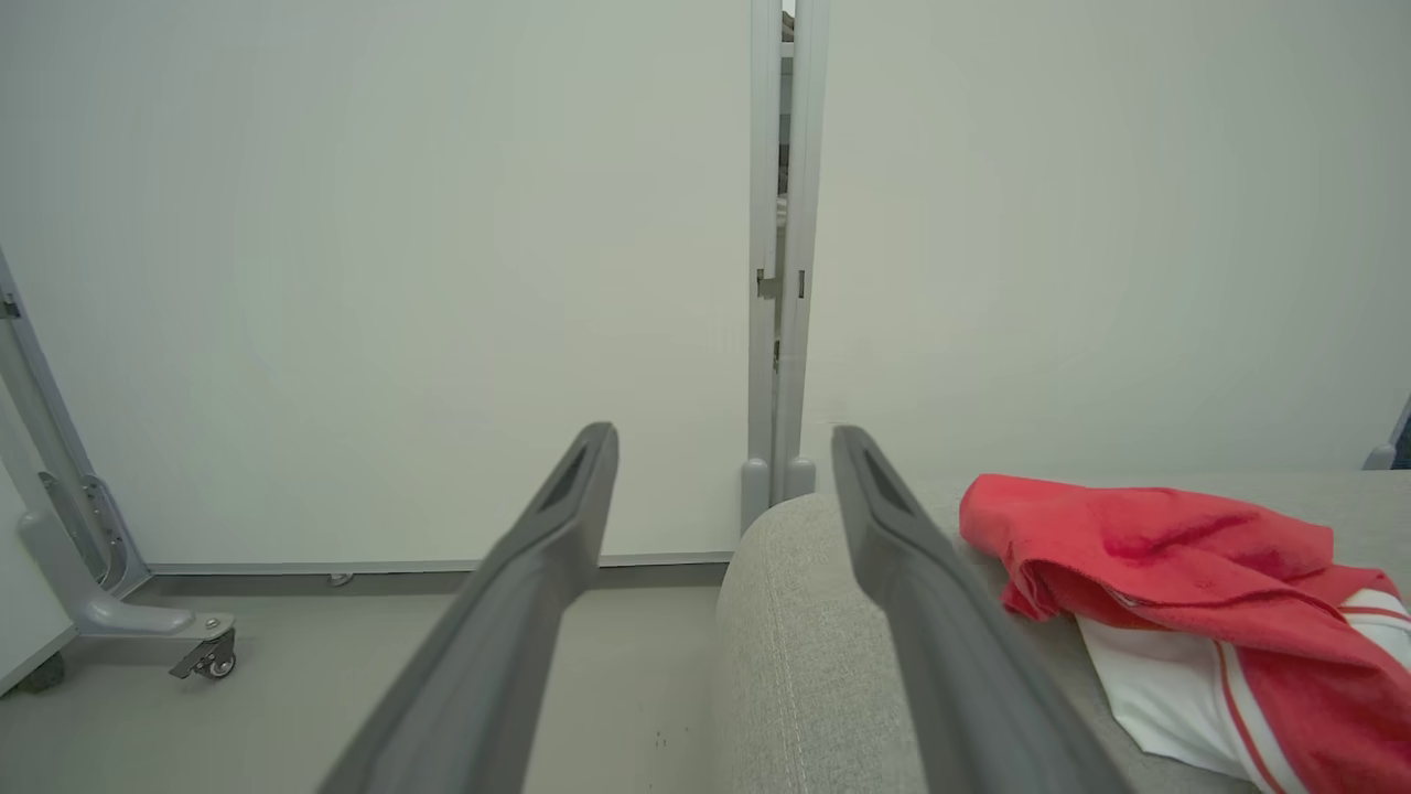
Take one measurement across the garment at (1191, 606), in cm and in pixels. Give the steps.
Physical size ≈ 12.7 cm
Opposite edges: (1170, 754), (1208, 496)
Size in the image = √((1208 − 1170)² + (754 − 496)²) = 261 px
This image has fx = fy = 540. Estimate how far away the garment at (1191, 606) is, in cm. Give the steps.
Depth = focal length × physical size / size in the image = 540 × 12.7 / 261 = 26.3 cm
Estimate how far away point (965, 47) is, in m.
0.586
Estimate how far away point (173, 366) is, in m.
0.693
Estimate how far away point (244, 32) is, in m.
0.563
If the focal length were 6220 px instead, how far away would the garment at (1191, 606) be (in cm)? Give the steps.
Depth = focal length × physical size / size in the image = 6220 × 12.7 / 261 = 302.7 cm
